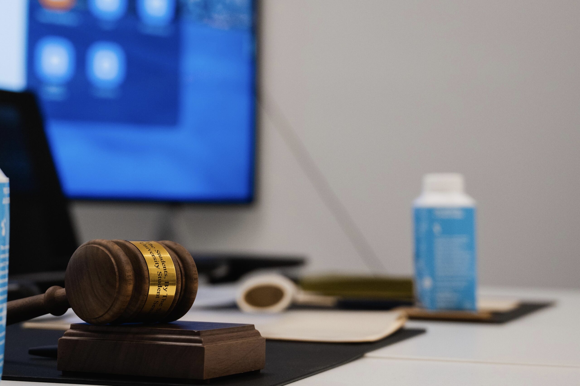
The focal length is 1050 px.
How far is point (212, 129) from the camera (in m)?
1.809
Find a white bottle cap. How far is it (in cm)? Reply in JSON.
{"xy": [443, 183], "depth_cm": 107.2}
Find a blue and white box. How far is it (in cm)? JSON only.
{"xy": [445, 245], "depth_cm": 106.2}
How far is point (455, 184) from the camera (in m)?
1.072
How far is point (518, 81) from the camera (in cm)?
181.6
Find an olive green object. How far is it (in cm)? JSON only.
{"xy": [359, 286], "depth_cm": 121.2}
